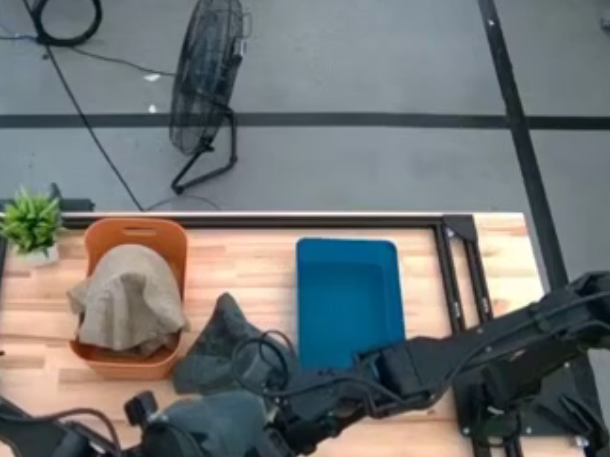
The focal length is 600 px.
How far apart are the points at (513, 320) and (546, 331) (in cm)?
3.5
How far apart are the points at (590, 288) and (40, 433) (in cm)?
64.8
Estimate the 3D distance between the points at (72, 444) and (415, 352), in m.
0.403
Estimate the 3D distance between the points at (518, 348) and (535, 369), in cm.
20.5
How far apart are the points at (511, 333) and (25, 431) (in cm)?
54.6
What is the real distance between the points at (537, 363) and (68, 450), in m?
0.634
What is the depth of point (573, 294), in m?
0.653
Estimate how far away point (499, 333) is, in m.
0.668
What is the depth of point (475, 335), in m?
0.678
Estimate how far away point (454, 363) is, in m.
0.678
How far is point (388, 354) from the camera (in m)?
0.702
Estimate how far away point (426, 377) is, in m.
0.680
